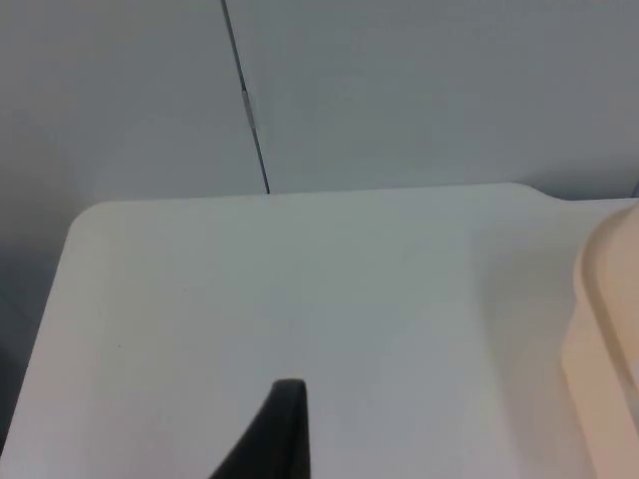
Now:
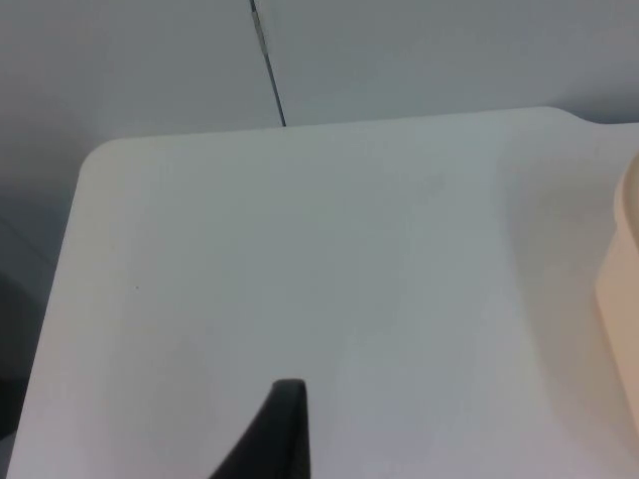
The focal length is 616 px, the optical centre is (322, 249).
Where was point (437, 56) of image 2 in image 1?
[413, 135]
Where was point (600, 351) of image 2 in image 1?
[565, 416]
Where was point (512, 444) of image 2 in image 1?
out of view
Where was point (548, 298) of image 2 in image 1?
[517, 364]
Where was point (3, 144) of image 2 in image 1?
out of view
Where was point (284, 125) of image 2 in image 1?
[269, 192]
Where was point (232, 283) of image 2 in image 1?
[214, 344]
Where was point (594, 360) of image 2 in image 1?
[560, 425]
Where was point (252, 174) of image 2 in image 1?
[237, 239]
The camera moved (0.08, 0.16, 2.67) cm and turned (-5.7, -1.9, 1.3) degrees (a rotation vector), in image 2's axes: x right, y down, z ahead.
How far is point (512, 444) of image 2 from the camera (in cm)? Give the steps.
Same point in image 1: out of view, so can't triangulate
Estimated depth ≈ 46.7 cm
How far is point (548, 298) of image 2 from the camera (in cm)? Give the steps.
Same point in image 1: (517, 364)
Lens distortion: small
Corrected for the turn = (517, 364) rotated by (5.7, 1.9, -1.3) degrees = (539, 298)
Disparity in x = 539 - 548 = -9 px, too small to triangulate
Estimated depth ≈ 52.5 cm
